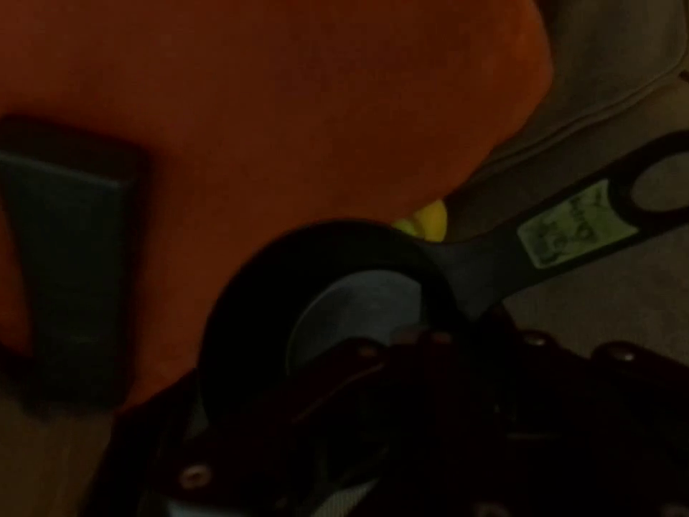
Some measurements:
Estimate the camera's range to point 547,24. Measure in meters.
0.344 meters.
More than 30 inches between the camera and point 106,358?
Nope.
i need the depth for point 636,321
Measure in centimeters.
31.3 centimeters.
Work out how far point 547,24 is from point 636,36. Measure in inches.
2.9 inches.
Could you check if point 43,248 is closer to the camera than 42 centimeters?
Yep.
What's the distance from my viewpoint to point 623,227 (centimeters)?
13.4 centimeters.
